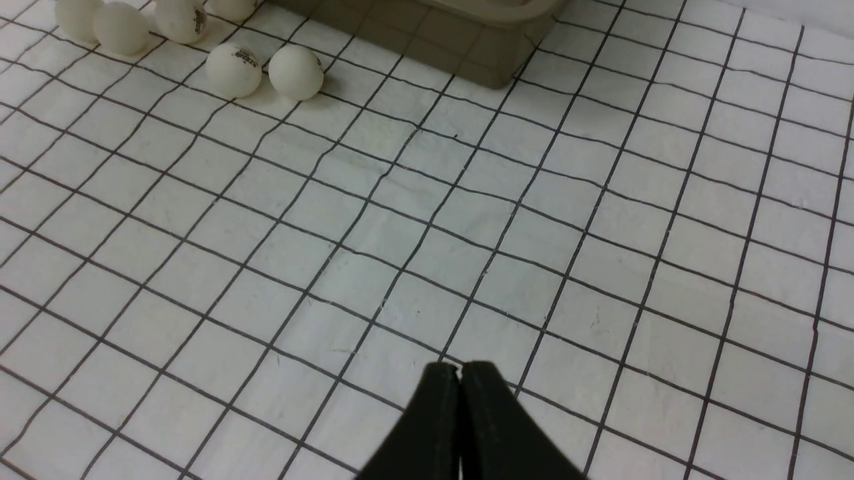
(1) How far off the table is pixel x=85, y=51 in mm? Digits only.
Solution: 0
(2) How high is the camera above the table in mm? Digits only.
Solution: 338
